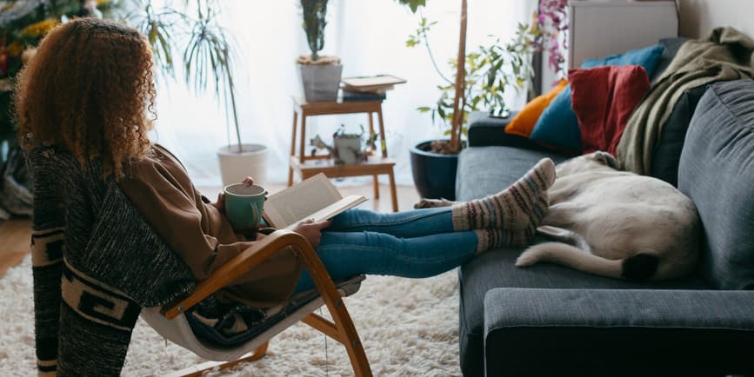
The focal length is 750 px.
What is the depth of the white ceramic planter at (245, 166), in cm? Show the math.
Endpoints: (217, 157), (267, 157)
Physical span ≈ 24.5 cm
Apparent span = 267 − 217 = 50 px
Depth = focal length × physical span ÷ apparent span = 750 × 24.5 ÷ 50 = 367.5 cm
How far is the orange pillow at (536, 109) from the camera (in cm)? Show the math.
Endpoints: (563, 79), (514, 135)
Physical span ≈ 30.1 cm
Apparent span = √((563 − 514)² + (135 − 79)²) = 74 px
Depth = focal length × physical span ÷ apparent span = 750 × 30.1 ÷ 74 = 305.1 cm
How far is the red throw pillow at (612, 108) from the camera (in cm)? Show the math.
Endpoints: (611, 65), (611, 153)
Physical span ≈ 32.1 cm
Apparent span = 153 − 65 = 88 px
Depth = focal length × physical span ÷ apparent span = 750 × 32.1 ÷ 88 = 273.6 cm
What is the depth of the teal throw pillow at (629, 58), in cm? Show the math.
Endpoints: (580, 67), (664, 49)
Physical span ≈ 31.6 cm
Apparent span = √((664 − 580)² + (67 − 49)²) = 86 px
Depth = focal length × physical span ÷ apparent span = 750 × 31.6 ÷ 86 = 275.6 cm
